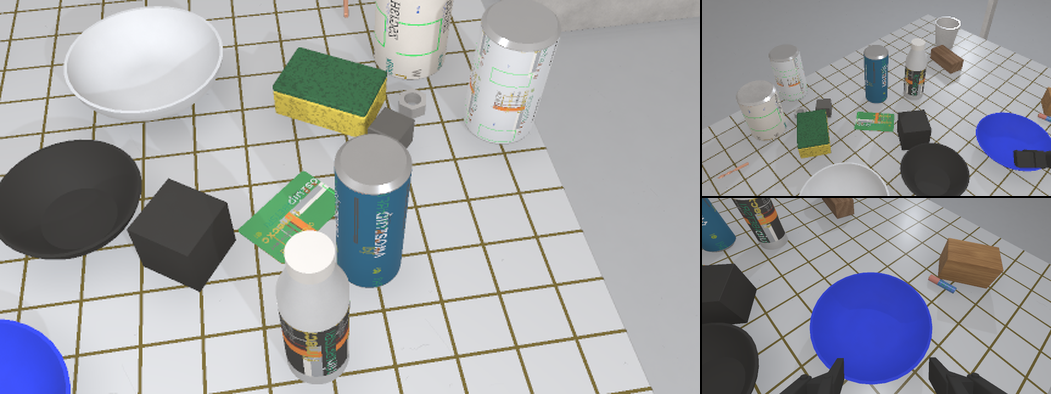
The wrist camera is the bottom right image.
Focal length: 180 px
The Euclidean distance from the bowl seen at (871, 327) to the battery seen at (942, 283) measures 13.1 centimeters.
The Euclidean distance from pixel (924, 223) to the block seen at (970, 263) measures 16.5 centimeters.
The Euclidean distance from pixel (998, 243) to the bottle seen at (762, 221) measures 42.2 centimeters.
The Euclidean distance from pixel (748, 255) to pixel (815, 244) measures 11.1 centimeters.
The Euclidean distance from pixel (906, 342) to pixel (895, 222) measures 26.0 centimeters.
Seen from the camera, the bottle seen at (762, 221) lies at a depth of 27.2 centimeters.
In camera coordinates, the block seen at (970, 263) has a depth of 25.5 centimeters.
